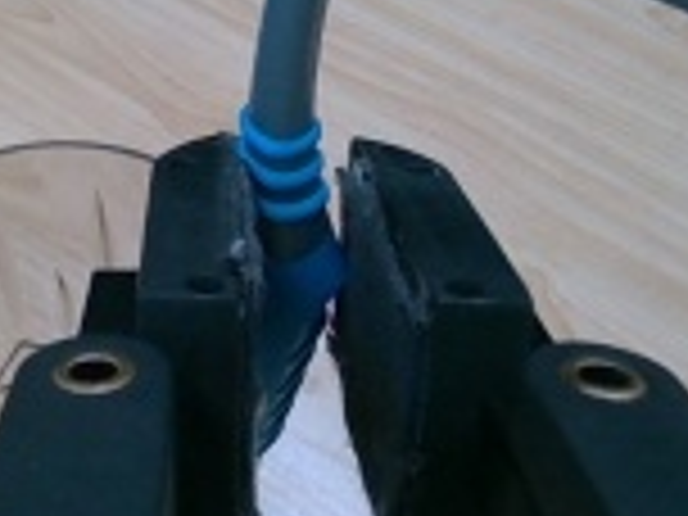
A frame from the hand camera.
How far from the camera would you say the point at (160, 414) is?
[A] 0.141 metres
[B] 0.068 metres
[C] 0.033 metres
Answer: B
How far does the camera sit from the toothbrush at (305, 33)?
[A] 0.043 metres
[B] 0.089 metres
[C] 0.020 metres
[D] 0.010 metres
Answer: B
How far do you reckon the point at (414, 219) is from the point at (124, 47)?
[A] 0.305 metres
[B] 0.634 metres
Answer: A
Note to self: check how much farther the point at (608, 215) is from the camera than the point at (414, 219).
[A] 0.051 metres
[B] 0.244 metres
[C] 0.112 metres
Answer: B
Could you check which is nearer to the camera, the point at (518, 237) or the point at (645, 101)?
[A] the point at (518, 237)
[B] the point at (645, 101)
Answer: A
